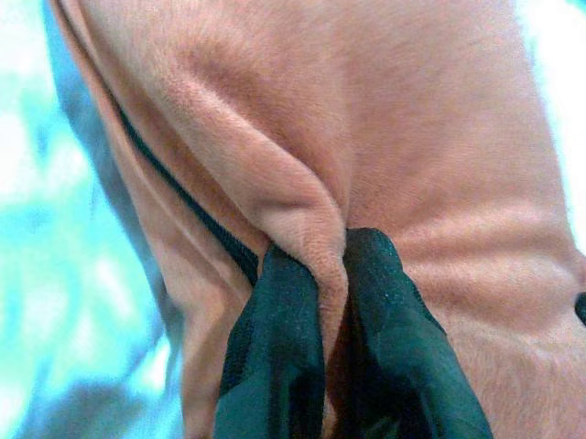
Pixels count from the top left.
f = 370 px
(1) How far away from the viewer does pixel (80, 25) sit? Answer in centimeters.
Solution: 9.4 cm
(2) Tell me if pixel (257, 246) is nearer to the camera than 7 cm.
Solution: no
(3) Identify the one closer to the camera: pixel (463, 175) or pixel (330, 131).
Solution: pixel (330, 131)
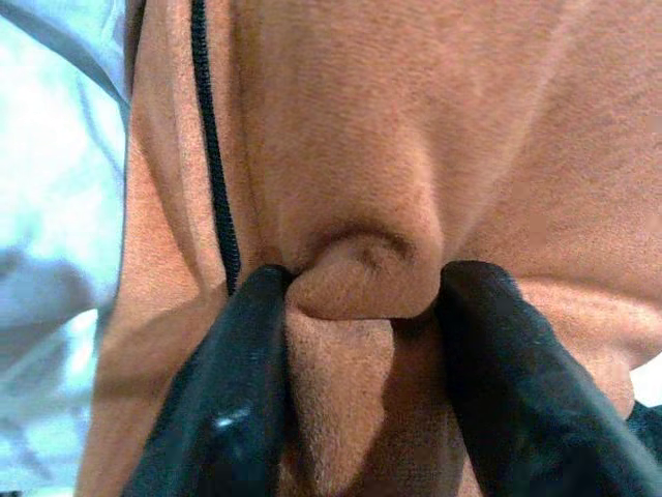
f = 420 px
(4) How far away from the viewer does pixel (644, 172) sit? Answer in centimeters.
Solution: 8.2 cm
(5) Tell me if pixel (583, 230) is nearer to the camera than 4 cm.
Solution: no
(6) Identify the one closer to the camera: pixel (127, 315) or pixel (317, 300).
Solution: pixel (317, 300)
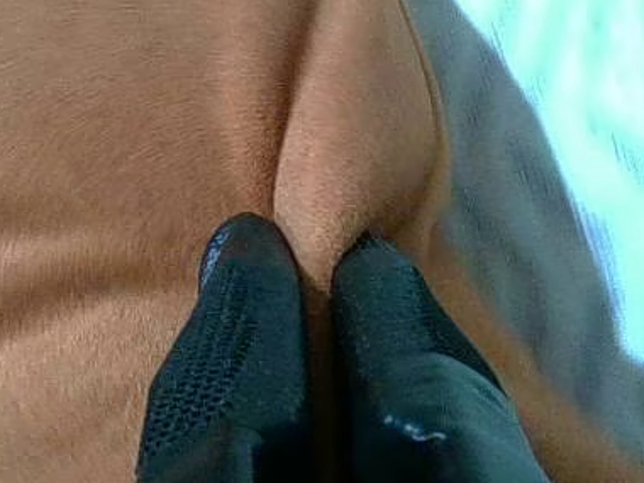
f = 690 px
(7) How far away from the viewer does pixel (80, 207) sit? Answer in centimeters.
Solution: 10.9 cm
(8) Tell me if pixel (41, 48) is nearer to the camera than 6 cm.
Solution: no
(9) Identify the one closer to the camera: pixel (111, 410) or pixel (566, 300).
Solution: pixel (111, 410)
